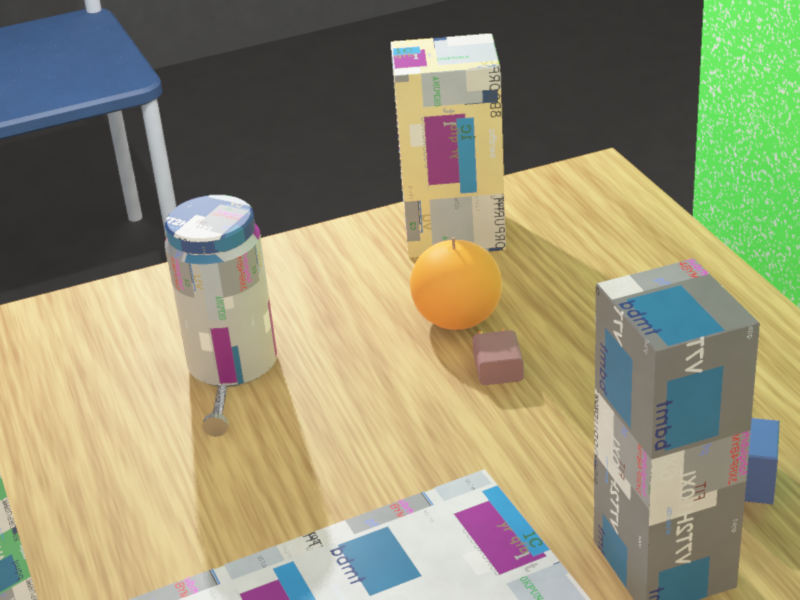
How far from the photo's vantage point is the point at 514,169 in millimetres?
3040

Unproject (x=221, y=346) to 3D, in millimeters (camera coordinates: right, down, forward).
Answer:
(-138, 36, 1105)

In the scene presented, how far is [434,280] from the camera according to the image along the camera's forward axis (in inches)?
44.82

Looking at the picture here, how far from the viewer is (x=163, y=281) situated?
4.170ft

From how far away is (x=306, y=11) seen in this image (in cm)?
368.9

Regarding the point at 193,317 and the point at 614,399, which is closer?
the point at 614,399

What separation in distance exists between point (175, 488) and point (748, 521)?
1.328 feet

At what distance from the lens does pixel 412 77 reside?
1177 millimetres

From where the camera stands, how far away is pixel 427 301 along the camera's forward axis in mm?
1145

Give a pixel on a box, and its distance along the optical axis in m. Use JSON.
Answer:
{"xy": [450, 141], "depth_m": 1.211}

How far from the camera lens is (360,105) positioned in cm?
334.6

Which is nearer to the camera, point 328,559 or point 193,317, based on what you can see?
point 328,559

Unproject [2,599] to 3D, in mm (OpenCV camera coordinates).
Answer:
(-230, 173, 827)

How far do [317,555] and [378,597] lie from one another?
59 millimetres

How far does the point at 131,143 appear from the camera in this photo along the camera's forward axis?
3.265 m

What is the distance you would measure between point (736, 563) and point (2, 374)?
609 millimetres

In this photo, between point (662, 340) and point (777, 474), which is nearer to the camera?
point (662, 340)

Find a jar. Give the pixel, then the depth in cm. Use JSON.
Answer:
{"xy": [220, 290], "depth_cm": 107.7}

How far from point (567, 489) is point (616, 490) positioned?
11.3 cm
